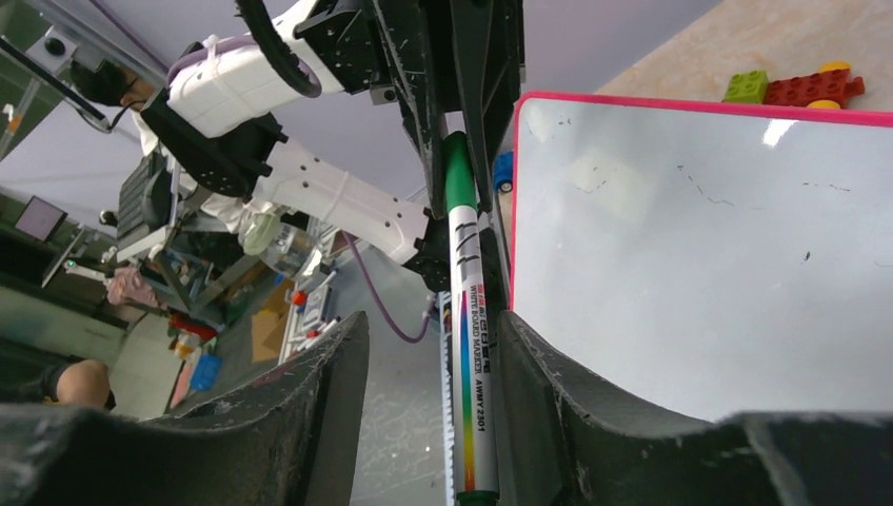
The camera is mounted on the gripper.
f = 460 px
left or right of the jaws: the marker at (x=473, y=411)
I'd say right.
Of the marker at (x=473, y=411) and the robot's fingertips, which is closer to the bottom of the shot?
The marker at (x=473, y=411) is closer to the bottom edge than the robot's fingertips.
